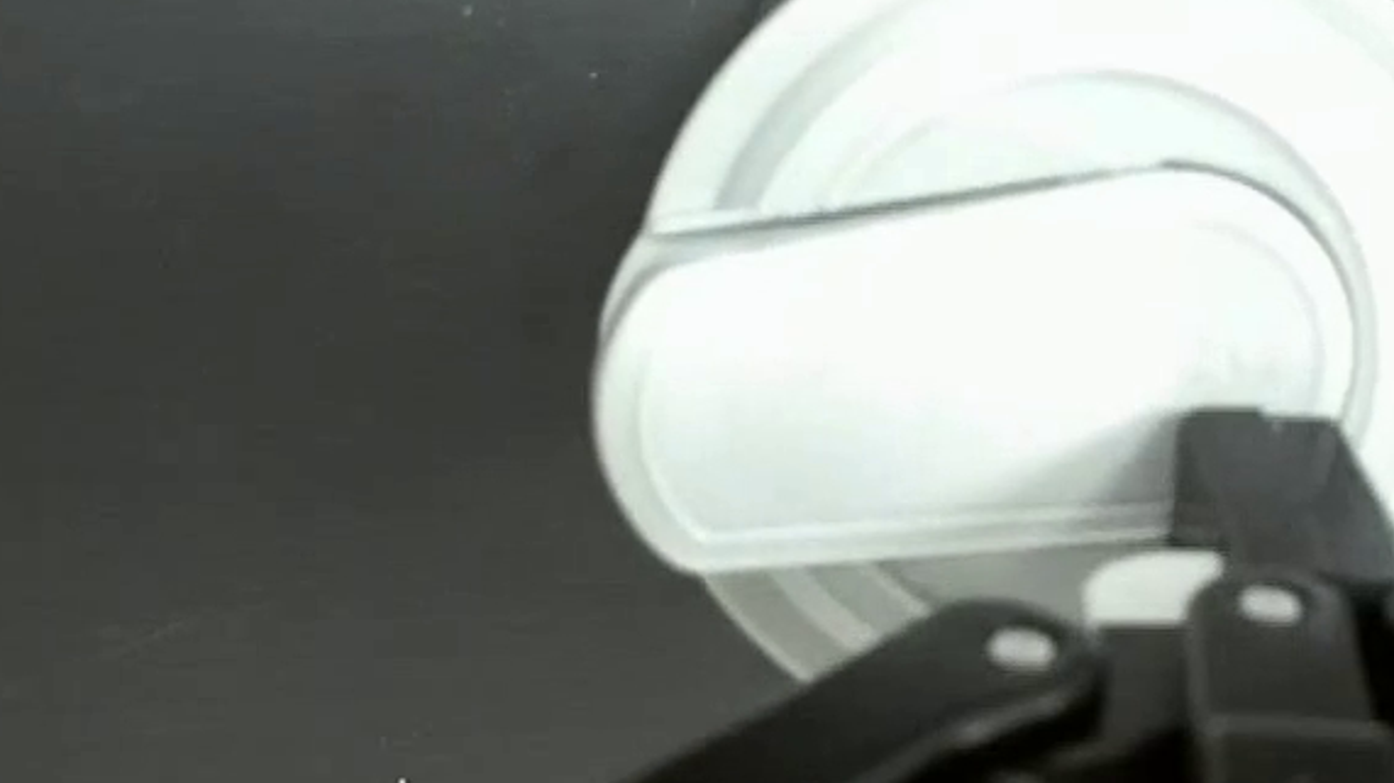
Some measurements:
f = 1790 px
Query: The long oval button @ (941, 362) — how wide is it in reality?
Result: 3cm
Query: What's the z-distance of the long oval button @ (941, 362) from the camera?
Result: 17cm
